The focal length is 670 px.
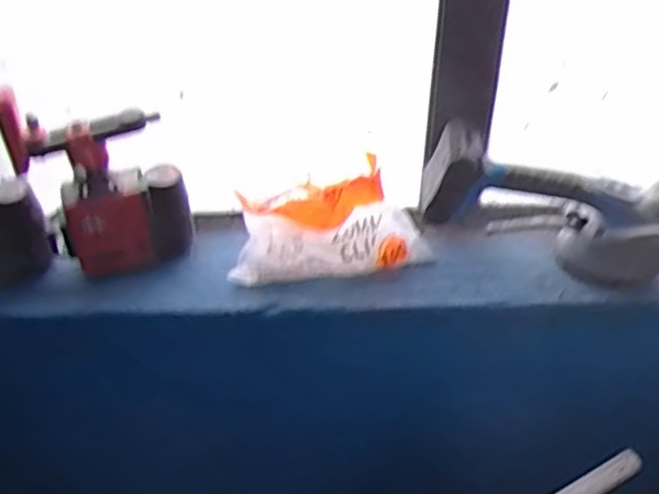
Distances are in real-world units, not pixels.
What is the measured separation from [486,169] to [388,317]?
0.195 meters

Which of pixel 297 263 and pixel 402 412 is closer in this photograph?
pixel 297 263

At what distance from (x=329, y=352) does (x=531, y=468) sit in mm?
284

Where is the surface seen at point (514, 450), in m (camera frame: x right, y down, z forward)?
(0.225, 0.247, 0.810)

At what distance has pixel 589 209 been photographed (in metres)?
0.760

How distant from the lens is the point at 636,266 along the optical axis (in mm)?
727

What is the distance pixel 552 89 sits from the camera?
738 mm

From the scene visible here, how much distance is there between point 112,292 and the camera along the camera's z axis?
29.12 inches

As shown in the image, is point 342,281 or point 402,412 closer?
point 342,281

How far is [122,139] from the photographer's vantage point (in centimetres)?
67.4

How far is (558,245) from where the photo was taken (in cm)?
78.7

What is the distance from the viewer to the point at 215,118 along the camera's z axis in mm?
756

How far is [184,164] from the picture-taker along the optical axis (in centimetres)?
76.8

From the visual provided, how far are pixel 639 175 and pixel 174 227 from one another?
1.810ft

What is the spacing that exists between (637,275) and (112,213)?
1.868ft

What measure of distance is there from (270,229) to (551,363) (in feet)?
1.163

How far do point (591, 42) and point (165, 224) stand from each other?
50.2 centimetres

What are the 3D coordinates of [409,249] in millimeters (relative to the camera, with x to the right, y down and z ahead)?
(93, 2, 773)

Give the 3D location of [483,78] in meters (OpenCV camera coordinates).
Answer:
(0.168, -0.183, 0.725)

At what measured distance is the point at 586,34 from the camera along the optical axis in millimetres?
714
